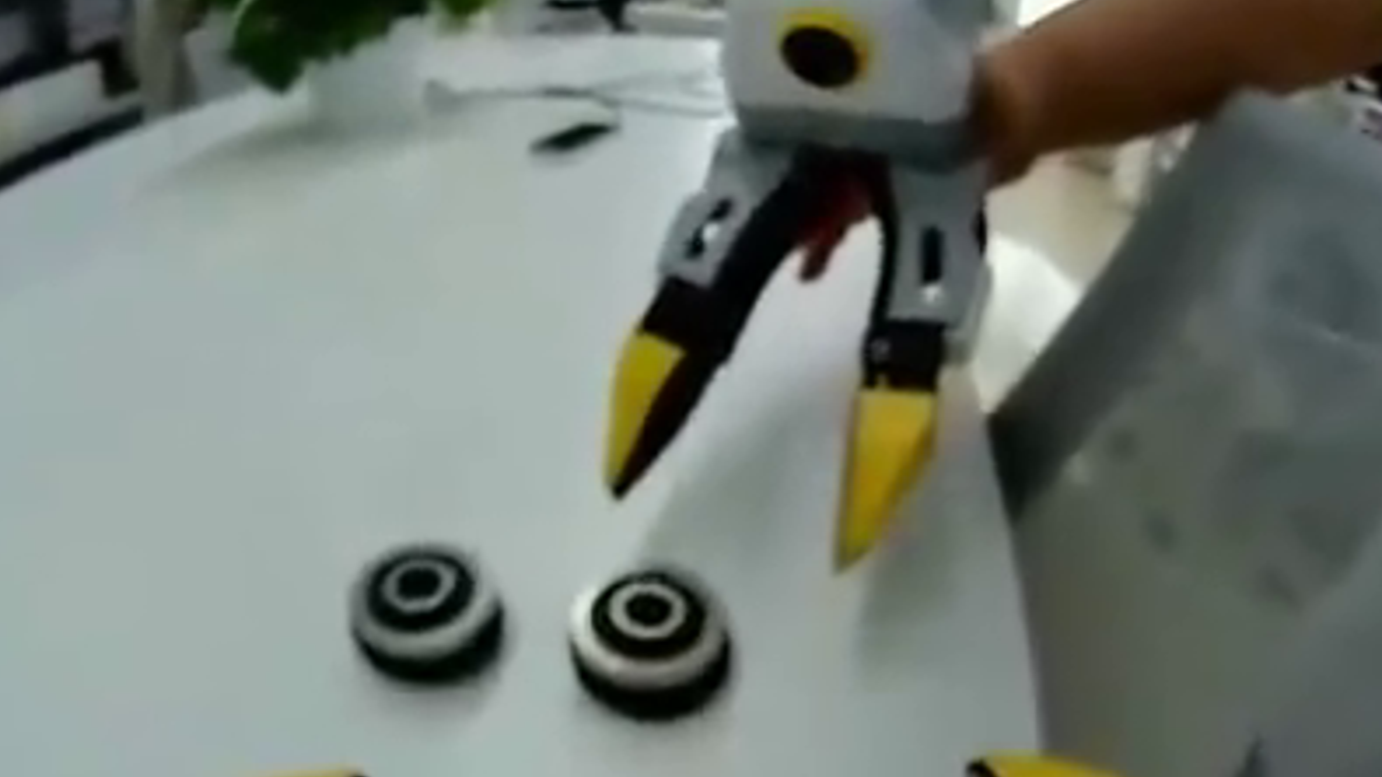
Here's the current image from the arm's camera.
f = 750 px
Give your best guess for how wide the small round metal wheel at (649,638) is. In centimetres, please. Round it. Around 4 cm.
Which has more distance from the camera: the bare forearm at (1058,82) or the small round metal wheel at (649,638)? The bare forearm.
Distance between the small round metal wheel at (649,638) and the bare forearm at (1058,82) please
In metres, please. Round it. Around 0.26 m.
